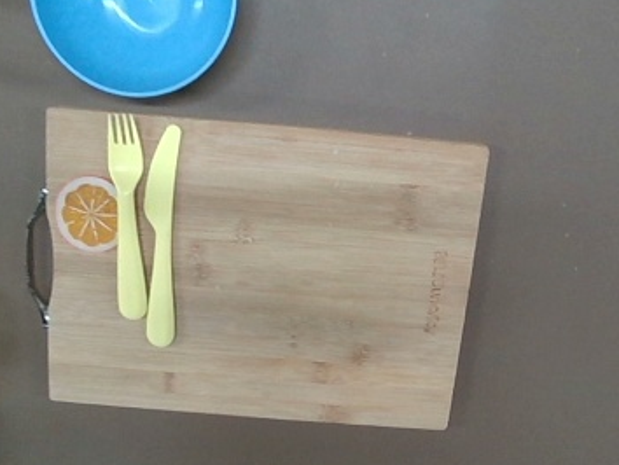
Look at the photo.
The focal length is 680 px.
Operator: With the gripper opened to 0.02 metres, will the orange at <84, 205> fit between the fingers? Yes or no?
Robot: no
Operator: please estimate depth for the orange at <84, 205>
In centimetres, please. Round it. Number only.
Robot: 51
